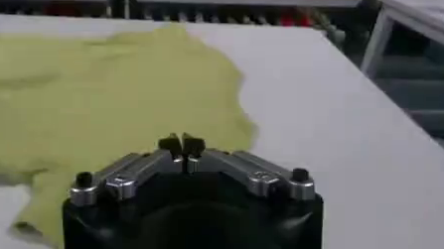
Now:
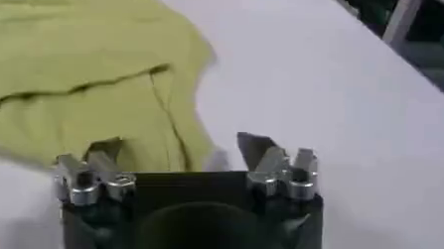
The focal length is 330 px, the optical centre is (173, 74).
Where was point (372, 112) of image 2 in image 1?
[344, 110]
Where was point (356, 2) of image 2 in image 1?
[342, 26]
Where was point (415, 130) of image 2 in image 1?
[369, 119]
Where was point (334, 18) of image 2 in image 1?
[320, 47]
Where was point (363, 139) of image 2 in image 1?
[338, 125]
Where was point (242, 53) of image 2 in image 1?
[260, 76]
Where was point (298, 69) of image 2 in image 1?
[298, 86]
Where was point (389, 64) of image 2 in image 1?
[357, 80]
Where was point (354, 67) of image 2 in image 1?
[334, 83]
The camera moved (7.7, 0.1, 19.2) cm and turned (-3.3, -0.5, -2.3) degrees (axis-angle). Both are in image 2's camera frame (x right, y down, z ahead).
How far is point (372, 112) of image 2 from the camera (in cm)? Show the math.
Same point in image 1: (344, 110)
Lens distortion: small
Corrected for the turn = (344, 110) rotated by (3.3, 0.5, 2.3) degrees = (346, 98)
Parallax in x = 346 - 372 = -26 px
Pixels from centre = 346 - 173 = 173 px
Depth = (focal length × move right - pixels from centre × move ahead) / parallax = (330 × 7.7 - 173 × 19.2) / (-26) = (2541 - 3321.6) / (-26) = -780.6 / (-26) = 30.0 cm
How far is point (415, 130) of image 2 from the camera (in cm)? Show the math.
Same point in image 1: (369, 119)
Lens distortion: small
Corrected for the turn = (369, 119) rotated by (3.3, 0.5, 2.3) degrees = (370, 108)
Parallax in x = 370 - 415 = -45 px
Pixels from centre = 370 - 173 = 197 px
Depth = (focal length × move right - pixels from centre × move ahead) / parallax = (330 × 7.7 - 197 × 19.2) / (-45) = (2541 - 3782.4) / (-45) = -1241.4 / (-45) = 27.6 cm
